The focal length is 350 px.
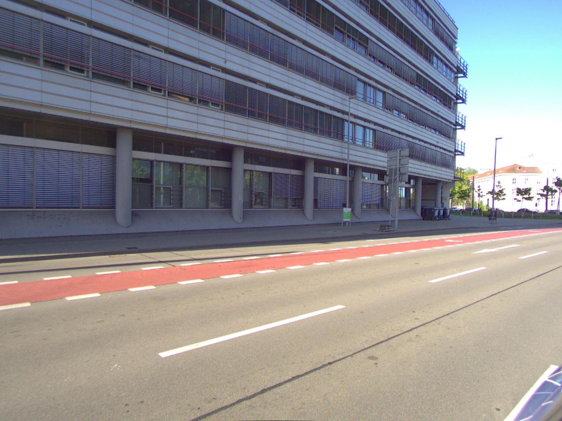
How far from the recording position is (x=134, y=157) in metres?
15.1

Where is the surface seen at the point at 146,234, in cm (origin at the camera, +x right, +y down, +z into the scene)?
(-566, 97, 1467)

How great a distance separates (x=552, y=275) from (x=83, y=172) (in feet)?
50.1

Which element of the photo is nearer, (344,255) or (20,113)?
(344,255)

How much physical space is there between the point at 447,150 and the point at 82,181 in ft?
123

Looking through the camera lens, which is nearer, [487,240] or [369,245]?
[369,245]

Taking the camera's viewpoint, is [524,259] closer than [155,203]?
Yes

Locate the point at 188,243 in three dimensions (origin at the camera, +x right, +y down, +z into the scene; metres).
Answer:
(-3.47, 1.19, 12.96)

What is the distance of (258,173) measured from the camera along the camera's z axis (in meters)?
20.7

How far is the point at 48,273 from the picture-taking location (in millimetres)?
7817

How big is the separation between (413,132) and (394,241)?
64.4 feet

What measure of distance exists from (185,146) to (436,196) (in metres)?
38.4

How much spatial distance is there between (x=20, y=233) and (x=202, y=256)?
256 inches

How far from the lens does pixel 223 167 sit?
740 inches

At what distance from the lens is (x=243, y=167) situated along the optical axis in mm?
18498

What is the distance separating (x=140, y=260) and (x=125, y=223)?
512 centimetres

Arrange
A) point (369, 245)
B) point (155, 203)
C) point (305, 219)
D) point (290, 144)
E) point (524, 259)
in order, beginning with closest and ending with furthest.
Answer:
point (524, 259) < point (369, 245) < point (155, 203) < point (290, 144) < point (305, 219)

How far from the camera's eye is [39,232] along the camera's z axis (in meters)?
12.0

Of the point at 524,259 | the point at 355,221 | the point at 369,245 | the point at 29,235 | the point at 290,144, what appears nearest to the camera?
the point at 524,259

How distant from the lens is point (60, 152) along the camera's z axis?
513 inches

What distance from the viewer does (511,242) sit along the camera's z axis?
15.7m

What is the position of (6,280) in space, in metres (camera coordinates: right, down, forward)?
(-5.49, 1.36, 6.92)

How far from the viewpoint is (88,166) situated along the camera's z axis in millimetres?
13709
